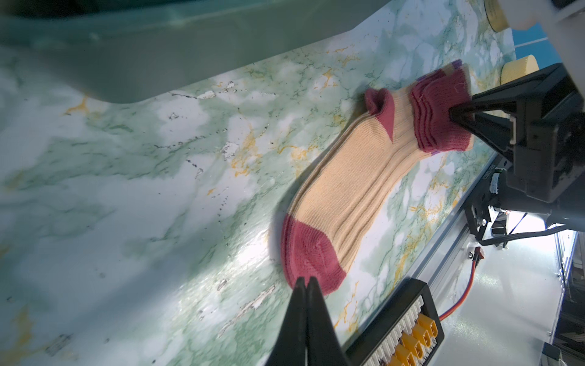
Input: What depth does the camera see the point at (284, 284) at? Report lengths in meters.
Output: Approximately 0.16m.
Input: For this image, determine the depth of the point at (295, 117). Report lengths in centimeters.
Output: Approximately 17cm.
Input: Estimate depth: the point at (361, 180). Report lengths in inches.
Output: Approximately 8in.
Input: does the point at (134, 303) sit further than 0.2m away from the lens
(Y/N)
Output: N.
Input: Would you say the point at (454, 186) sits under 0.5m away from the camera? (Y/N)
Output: Y.
